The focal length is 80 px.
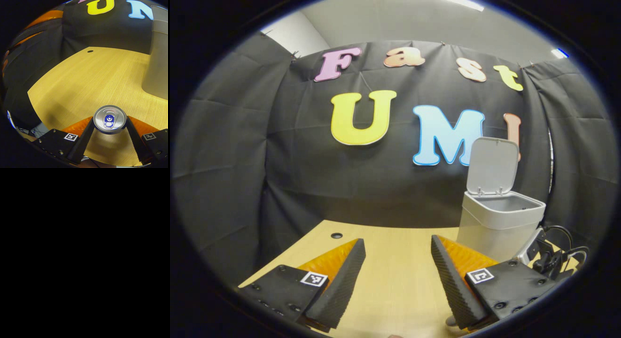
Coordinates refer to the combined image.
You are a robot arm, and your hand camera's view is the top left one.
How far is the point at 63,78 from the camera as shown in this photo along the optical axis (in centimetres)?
40.2

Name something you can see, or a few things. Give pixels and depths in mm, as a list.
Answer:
- wooden table (100, 77): 325 mm
- silver pop can (110, 118): 109 mm

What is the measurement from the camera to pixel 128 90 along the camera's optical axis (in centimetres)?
23.4

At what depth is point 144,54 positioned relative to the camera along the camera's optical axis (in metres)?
0.374

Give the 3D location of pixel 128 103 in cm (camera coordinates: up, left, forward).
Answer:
(-7.2, -14.0, 19.9)

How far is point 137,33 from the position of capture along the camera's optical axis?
30.3cm

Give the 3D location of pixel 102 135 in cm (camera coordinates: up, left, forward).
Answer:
(-16.2, -3.5, 15.5)

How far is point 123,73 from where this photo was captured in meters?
0.299

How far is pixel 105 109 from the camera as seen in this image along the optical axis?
125mm

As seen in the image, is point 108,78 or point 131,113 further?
point 108,78

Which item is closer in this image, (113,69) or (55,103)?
(55,103)

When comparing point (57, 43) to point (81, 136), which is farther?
point (57, 43)

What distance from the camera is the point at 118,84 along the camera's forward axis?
26.6 centimetres

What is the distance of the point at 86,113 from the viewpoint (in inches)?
8.90

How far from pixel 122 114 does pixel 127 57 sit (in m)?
0.443

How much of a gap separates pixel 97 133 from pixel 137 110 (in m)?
0.147

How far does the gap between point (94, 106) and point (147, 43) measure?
570 millimetres

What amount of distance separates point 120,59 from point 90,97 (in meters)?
0.333
